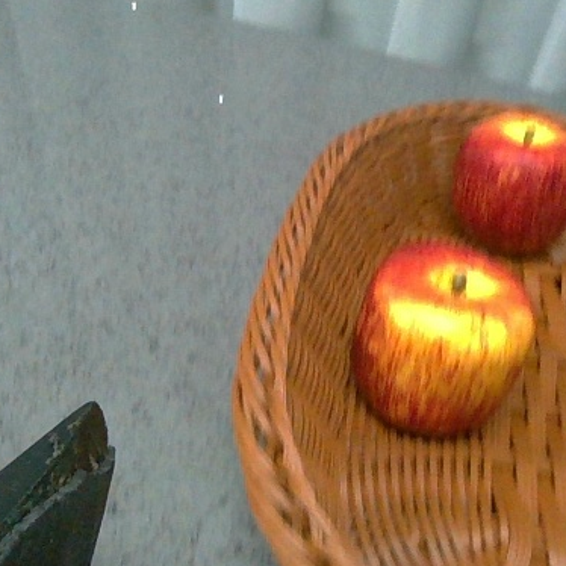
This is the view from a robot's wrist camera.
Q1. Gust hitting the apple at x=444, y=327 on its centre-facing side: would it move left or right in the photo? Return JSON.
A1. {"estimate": "right"}

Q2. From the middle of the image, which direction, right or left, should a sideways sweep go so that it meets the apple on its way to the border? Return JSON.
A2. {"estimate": "right"}

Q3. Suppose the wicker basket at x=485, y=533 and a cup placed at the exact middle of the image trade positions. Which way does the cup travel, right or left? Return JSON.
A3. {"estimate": "right"}

